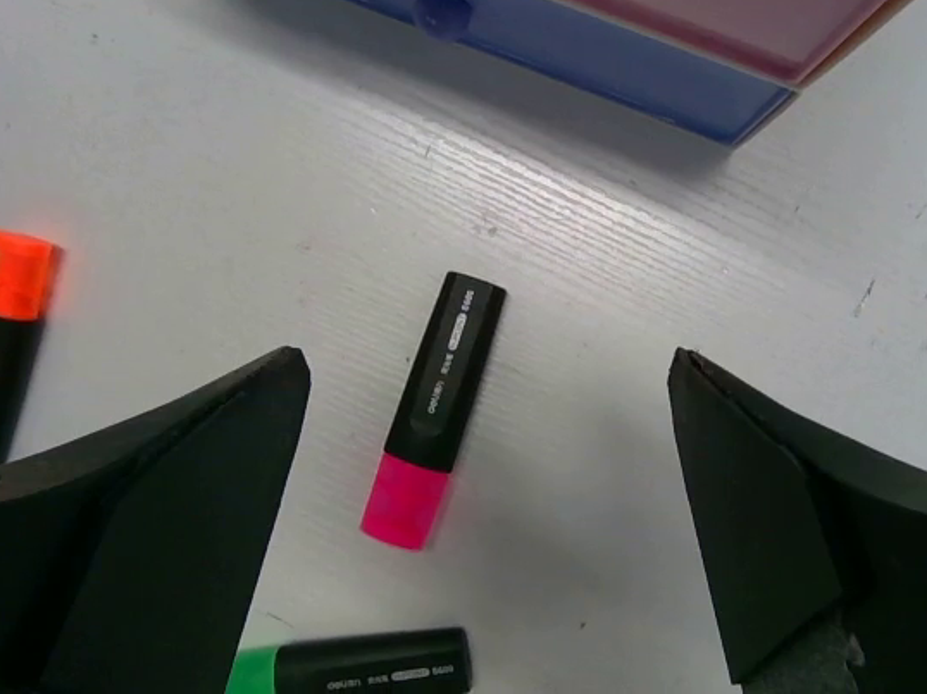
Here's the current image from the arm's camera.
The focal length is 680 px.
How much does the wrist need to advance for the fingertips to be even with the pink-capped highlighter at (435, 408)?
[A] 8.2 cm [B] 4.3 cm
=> B
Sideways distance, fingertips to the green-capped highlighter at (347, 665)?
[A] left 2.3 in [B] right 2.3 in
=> A
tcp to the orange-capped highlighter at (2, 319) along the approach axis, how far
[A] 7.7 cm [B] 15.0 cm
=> A
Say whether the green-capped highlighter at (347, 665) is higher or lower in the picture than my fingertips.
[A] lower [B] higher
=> A
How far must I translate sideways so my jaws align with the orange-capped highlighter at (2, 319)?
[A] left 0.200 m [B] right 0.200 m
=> A
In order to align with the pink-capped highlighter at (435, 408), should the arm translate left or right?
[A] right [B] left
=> B
